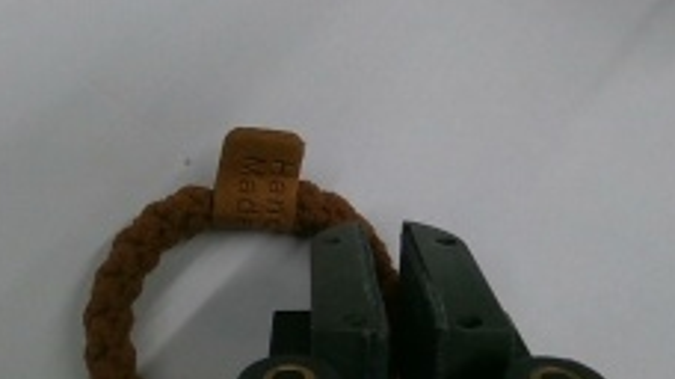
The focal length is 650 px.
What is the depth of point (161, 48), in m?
0.131
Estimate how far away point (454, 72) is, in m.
0.138
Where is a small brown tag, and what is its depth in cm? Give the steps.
Pixel: (262, 179)
Endpoints: (218, 174), (298, 183)
Size in the image = √((298 - 218)² + (183 - 174)²) = 81 px
Physical size ≈ 1.2 cm
Distance from the camera = focal length × physical size / size in the image = 650 × 1.2 / 81 = 9.6 cm
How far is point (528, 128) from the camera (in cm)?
13.6
